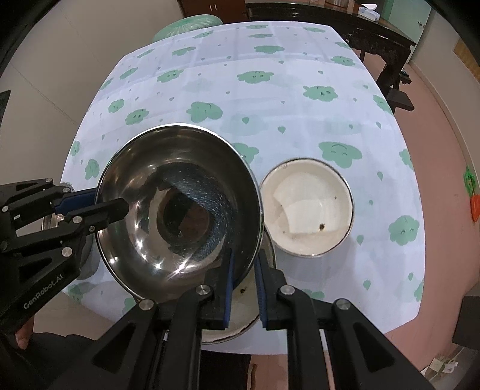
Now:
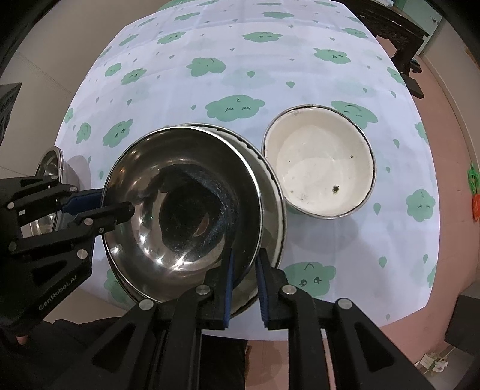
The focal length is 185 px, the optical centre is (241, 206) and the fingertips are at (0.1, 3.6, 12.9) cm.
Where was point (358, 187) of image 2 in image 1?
[340, 224]
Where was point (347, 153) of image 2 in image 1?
[332, 194]
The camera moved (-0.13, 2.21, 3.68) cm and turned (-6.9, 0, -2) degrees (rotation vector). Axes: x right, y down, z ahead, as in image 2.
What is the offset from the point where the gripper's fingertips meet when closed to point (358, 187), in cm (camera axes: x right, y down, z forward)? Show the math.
Match in image 1: (340, 224)
Lens distortion: too large to triangulate
Depth ≈ 15.8 cm
Right of the camera ≈ 11.7 cm
Down from the camera ≈ -2.0 cm
Offset = (right, down, depth) - fingertips = (11.7, -2.0, 15.8) - (0.1, 3.6, 12.9) = (11.6, -5.6, 2.9) cm
Would the fingertips close on that exact spot? no
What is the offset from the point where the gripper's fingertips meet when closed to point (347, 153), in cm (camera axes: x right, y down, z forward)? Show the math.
Match in image 1: (332, 194)
Lens distortion: too large to triangulate
Depth ≈ 17.3 cm
Right of the camera ≈ 11.6 cm
Down from the camera ≈ -5.8 cm
Offset = (right, down, depth) - fingertips = (11.6, -5.8, 17.3) - (0.1, 3.6, 12.9) = (11.5, -9.4, 4.4) cm
Would the fingertips close on that exact spot? no
